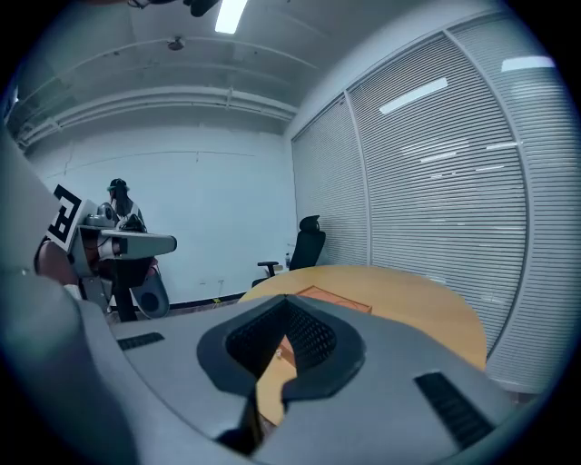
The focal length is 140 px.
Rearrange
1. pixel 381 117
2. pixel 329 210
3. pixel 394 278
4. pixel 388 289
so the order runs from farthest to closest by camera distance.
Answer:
pixel 329 210 > pixel 381 117 > pixel 394 278 > pixel 388 289

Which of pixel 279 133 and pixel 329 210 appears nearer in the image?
pixel 329 210

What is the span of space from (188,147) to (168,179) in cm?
54.4

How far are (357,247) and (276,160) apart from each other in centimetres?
186.6

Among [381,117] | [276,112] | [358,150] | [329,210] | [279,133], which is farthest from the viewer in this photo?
[279,133]

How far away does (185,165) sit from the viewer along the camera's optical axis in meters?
1.549

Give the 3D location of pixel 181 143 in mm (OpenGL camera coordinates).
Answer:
(-1565, 1254, -1481)

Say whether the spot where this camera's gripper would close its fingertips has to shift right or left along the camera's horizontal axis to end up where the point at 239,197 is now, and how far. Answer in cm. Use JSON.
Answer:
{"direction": "left", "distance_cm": 72.3}

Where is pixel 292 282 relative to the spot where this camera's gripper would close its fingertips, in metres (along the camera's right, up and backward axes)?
(0.029, -0.256, -0.652)

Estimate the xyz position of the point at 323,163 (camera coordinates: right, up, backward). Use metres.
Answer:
(0.399, 0.764, -1.460)

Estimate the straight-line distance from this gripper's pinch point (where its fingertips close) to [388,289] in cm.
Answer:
70.6

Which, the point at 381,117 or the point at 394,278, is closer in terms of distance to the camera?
the point at 394,278

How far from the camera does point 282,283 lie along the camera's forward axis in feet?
2.464

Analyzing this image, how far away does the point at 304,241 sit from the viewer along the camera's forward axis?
1.514m

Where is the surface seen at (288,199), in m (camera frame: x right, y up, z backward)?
(-0.012, 0.495, -2.222)

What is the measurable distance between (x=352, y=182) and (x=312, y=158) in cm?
71.2

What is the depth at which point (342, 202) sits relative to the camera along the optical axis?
1.294 m

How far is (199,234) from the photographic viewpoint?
167.8 cm

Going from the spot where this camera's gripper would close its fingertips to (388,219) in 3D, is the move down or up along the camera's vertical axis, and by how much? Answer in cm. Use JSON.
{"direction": "up", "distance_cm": 12.9}

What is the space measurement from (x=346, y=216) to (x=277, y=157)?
161.6 cm

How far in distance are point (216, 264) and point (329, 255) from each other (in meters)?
1.539

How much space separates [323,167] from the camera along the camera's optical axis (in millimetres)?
1473

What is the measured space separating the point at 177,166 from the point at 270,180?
141.4 centimetres

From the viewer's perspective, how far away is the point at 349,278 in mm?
745

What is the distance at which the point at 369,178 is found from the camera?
996mm

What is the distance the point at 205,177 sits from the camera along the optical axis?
1.689 metres
